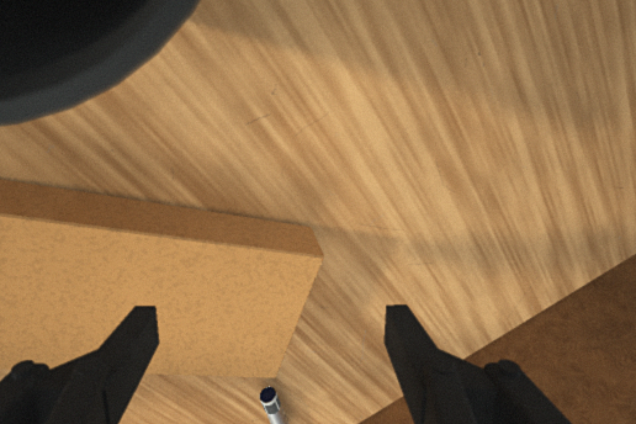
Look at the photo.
How far must you still advance to be level with the box at column 90, row 270? A rough figure will do.
3 cm
left or right of the gripper, the box at column 90, row 270?
left
pixel column 446, row 239 less than 30 cm from the end effector fingertips
yes
Alignment to pixel column 582, row 152, two components please: lateral and vertical. A rough figure will do.
right 16 cm, then up 4 cm
